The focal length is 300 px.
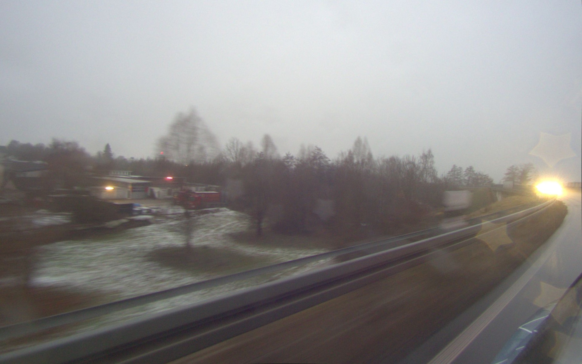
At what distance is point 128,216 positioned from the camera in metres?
46.4

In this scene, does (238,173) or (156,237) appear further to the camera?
(238,173)

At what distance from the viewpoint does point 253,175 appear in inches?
1925

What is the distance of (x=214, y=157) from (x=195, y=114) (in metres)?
5.18

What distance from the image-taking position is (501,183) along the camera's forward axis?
7817 cm

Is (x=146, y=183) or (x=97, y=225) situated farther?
(x=97, y=225)

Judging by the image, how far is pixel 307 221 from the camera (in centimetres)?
5198

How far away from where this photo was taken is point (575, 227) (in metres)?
10.1

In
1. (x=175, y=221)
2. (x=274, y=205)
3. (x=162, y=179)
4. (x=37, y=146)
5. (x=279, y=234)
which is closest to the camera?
(x=37, y=146)

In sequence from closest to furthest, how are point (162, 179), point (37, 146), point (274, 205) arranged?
point (37, 146), point (162, 179), point (274, 205)

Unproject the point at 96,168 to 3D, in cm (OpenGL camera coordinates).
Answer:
(-2797, 143, -4424)

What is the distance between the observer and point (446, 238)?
11.0 meters

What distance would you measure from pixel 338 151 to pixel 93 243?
46246 millimetres

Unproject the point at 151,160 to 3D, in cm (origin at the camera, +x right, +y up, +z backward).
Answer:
(-1411, 183, -3135)

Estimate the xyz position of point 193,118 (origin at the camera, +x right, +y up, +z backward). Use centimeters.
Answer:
(-1080, 668, -3468)

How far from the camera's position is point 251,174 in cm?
4748

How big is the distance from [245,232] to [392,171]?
1261 inches

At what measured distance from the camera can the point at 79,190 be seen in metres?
39.1

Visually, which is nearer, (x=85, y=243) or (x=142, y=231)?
(x=85, y=243)

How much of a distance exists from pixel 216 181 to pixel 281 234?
59.8 ft

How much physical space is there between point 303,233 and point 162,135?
26.8 m

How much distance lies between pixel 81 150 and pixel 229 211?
115ft

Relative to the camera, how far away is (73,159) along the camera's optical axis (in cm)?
4211
